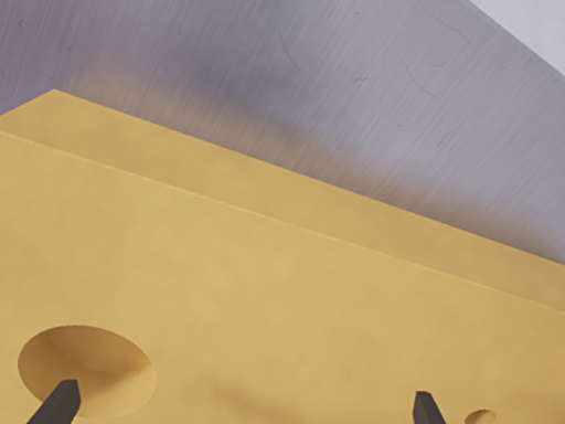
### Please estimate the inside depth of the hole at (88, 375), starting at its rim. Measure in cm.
~2.0 cm

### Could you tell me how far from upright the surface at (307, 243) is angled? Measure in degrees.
~90 deg

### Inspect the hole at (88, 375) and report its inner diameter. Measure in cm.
~4.3 cm

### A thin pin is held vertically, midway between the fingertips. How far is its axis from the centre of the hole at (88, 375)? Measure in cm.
~5.4 cm

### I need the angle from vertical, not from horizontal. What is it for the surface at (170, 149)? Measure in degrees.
~0 deg

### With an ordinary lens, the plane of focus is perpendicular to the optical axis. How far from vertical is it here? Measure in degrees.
~62 deg

